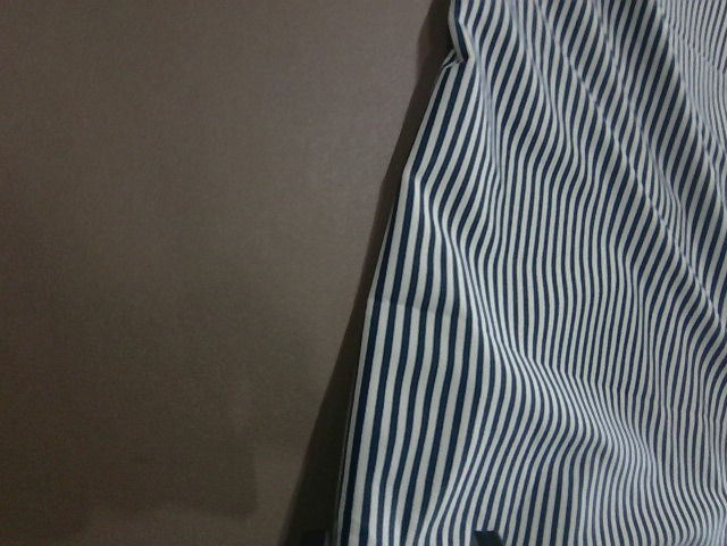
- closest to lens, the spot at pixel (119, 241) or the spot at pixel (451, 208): spot at pixel (119, 241)
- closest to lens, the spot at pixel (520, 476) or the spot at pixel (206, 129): spot at pixel (206, 129)
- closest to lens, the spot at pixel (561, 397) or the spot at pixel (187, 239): spot at pixel (187, 239)
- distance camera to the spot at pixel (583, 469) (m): 0.243
